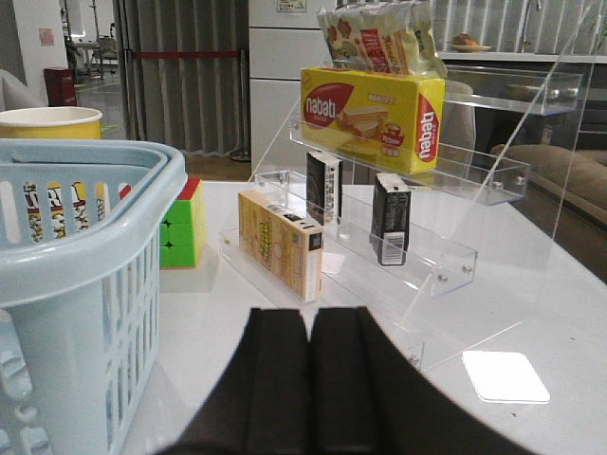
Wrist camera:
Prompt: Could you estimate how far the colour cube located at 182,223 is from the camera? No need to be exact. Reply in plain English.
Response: Roughly 22 in from the viewpoint.

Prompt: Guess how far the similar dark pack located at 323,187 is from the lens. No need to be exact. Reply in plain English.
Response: Depth: 20 in.

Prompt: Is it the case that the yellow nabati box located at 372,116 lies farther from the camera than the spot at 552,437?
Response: Yes

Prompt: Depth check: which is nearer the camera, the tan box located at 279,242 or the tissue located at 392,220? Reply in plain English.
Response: The tissue is in front.

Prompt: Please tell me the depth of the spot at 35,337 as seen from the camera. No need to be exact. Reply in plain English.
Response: 9 in, roughly.

